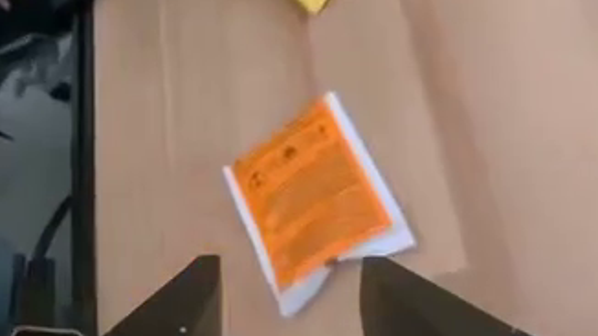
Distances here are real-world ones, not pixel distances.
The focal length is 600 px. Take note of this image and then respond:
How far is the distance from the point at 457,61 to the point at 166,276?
0.551 feet

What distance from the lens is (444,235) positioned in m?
0.228

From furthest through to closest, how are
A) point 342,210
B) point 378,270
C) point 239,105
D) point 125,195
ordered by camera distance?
1. point 125,195
2. point 239,105
3. point 342,210
4. point 378,270

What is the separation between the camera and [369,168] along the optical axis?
0.248 m

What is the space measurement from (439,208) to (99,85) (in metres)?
0.231

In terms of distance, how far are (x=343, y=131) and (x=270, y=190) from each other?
42mm

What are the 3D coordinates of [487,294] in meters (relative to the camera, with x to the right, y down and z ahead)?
(0.065, 0.045, 0.214)

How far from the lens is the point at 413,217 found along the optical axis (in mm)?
236

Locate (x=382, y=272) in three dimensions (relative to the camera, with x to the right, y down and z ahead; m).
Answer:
(0.013, 0.017, 0.098)

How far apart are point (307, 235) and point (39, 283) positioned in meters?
0.150

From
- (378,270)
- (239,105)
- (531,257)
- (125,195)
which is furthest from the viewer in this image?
(125,195)

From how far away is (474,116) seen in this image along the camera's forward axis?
235 millimetres

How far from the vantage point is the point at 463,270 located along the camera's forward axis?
221 millimetres

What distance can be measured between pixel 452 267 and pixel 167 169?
0.158 m

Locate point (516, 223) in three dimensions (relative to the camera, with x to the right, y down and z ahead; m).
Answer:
(0.076, 0.020, 0.216)

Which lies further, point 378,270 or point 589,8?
point 589,8

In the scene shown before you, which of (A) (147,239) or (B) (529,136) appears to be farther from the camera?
(A) (147,239)

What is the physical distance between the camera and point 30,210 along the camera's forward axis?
1680 mm

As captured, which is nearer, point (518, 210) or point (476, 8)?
point (518, 210)

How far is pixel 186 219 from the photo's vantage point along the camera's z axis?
296 millimetres

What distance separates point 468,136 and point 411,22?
2.34 inches

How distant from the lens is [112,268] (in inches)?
12.29

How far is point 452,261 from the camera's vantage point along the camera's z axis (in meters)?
0.224
